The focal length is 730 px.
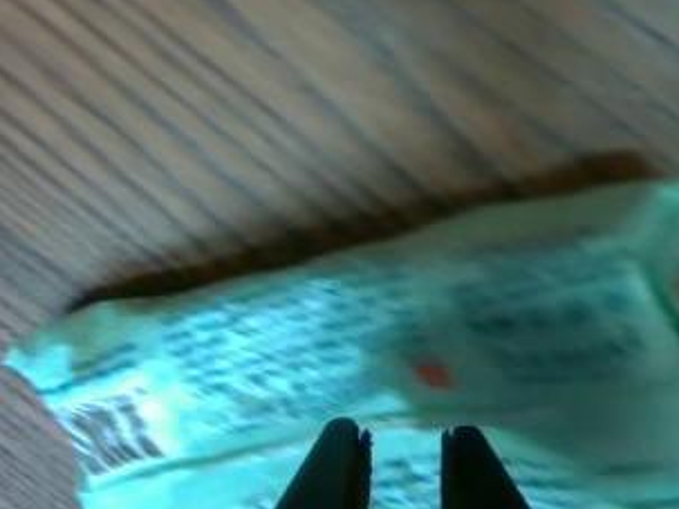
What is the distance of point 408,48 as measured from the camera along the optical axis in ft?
0.38

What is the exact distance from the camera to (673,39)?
0.11m

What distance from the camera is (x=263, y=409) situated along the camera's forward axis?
117mm

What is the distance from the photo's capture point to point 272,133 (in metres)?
0.13

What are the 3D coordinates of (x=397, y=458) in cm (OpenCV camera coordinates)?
(0.9, 3.1, 11.4)

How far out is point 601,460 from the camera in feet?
0.33

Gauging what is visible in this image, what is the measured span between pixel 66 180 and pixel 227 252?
0.03 metres

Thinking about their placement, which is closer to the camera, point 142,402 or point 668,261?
point 668,261

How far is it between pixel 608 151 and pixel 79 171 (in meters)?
0.09

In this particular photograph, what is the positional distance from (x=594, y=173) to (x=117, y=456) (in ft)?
0.30

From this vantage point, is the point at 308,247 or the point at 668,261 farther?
the point at 308,247

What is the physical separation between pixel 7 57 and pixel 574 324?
0.345 feet

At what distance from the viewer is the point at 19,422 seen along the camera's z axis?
0.520 ft

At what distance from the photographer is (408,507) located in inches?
4.62

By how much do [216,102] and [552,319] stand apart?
2.64 inches

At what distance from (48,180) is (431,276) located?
7.5 centimetres

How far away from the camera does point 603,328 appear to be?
98mm

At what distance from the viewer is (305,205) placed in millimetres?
130

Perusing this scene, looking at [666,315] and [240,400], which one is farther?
[240,400]

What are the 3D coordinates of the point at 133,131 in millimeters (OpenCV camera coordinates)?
(-36, -22, 131)

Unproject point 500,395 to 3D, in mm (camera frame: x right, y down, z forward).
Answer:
(23, 20, 105)
